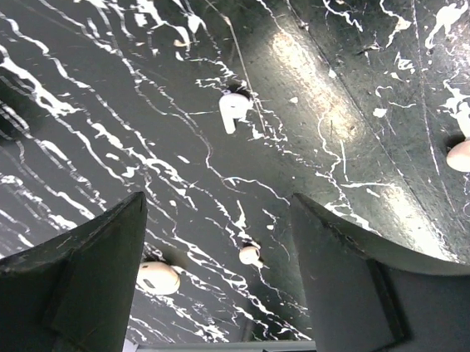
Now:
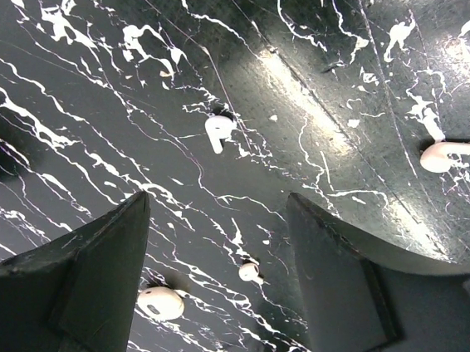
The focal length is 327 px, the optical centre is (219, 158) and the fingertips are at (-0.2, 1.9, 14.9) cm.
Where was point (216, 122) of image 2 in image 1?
[231, 100]
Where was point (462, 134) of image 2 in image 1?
out of view
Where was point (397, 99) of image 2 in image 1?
[432, 90]
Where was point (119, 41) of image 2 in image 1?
[131, 2]
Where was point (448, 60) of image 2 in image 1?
out of view
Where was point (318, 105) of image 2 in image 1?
[344, 89]
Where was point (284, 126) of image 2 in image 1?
[304, 110]
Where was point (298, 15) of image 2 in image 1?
out of view
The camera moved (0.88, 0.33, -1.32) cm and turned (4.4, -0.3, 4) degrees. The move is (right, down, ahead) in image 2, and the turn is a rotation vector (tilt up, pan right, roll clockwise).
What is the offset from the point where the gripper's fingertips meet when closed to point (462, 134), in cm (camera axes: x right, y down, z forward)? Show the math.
In image 1: out of view, so can't triangulate
Estimated depth ~ 18.7 cm
Right of the camera ~ 14.1 cm
Down from the camera ~ -1.4 cm
From the fingertips = (right, down, depth) - fingertips = (14.1, -1.4, 18.7) - (-0.2, 1.9, 14.9) = (14.3, -3.3, 3.8) cm
Between the fingers? no
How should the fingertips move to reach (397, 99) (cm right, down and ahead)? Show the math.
In image 1: (432, 90)
Lens distortion: small
Corrected for the turn = (432, 90) rotated by (-4.4, 0.3, -4) degrees = (427, 101)
Shift in x = 427 - 397 = 30 px
Pixels from centre = 427 - 219 = 208 px
Depth = (focal length * move right - pixels from centre * move ahead) / shift = (327 * 0.88 - 208 * (-1.32)) / 30 = (287.76 - (-274.56)) / 30 = 562.32 / 30 = 18.7 cm
Right of the camera = (x - centre x) * depth / focal length = (397 - 219) * 18.7 / 327 = 10.2 cm
Down from the camera = (y - centre y) * depth / focal length = (99 - 158) * 18.7 / 327 = -3.4 cm
From the fingertips = (right, down, depth) - fingertips = (10.2, -3.4, 18.7) - (-0.2, 1.9, 14.9) = (10.4, -5.3, 3.8) cm
Between the fingers? no
